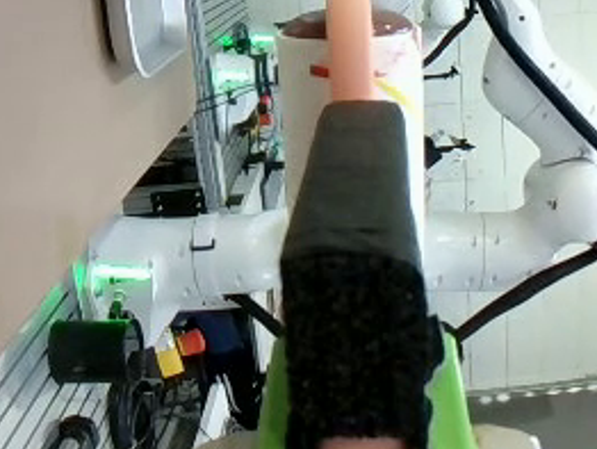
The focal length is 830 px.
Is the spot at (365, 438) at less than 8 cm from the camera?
no

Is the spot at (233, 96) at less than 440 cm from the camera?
yes

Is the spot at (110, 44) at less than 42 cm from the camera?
no

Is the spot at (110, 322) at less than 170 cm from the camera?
yes

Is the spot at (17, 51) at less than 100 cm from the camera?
yes

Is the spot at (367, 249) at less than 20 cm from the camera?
yes

